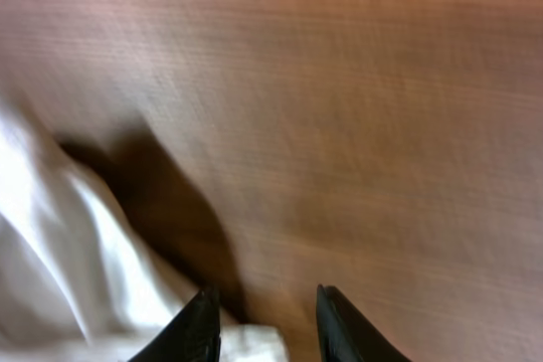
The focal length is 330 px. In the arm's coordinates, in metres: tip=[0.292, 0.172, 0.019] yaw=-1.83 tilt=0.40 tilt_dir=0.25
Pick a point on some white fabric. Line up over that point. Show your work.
White fabric: pixel (71, 295)
Spot straight below the gripper: (291, 264)
Offset right in the image ~ -0.091 m
Offset up in the image ~ -0.017 m
Image right, in the arm's axes = (cos(yaw), sin(yaw)) = (cos(-1.83), sin(-1.83)) = (-0.256, -0.967)
Image up, in the arm's axes = (-sin(yaw), cos(yaw)) = (0.967, -0.256)
Move = offset right * image right + offset up * image up = -0.091 * (-0.256, -0.967) + (-0.017) * (0.967, -0.256) = (0.007, 0.092) m
Target = tip + move = (0.292, 0.172) + (0.007, 0.092) = (0.299, 0.264) m
Length of the move = sqrt(0.007**2 + 0.092**2) = 0.092 m
Lined up already (within 0.02 m)? 0.092 >= 0.02, so no
